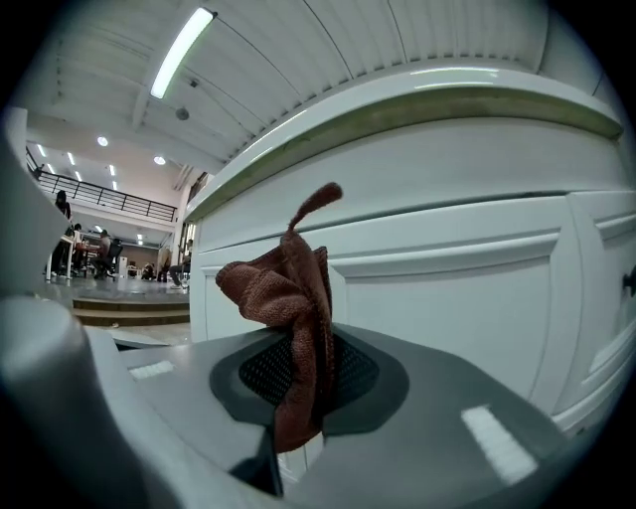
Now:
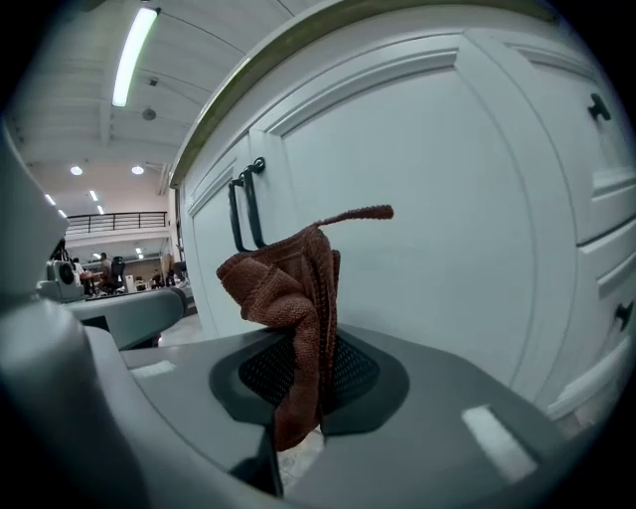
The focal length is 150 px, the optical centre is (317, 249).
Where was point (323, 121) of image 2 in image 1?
[403, 292]
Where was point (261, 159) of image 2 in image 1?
hidden
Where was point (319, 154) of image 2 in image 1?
[388, 332]
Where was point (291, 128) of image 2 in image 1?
[360, 276]
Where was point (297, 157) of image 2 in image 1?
[361, 320]
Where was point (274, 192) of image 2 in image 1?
hidden
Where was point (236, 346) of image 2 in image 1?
on the gripper
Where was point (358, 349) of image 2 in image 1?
on the gripper
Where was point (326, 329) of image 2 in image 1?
on the gripper
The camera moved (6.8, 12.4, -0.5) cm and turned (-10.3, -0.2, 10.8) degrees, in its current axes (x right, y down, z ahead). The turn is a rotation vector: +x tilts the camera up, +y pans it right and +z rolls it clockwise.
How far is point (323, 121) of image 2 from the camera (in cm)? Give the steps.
In image 1: (403, 292)
Lens distortion: too large to triangulate
Depth ≈ 11.8 cm
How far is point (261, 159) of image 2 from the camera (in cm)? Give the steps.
In image 1: hidden, so can't triangulate
Depth ≈ 15.0 cm
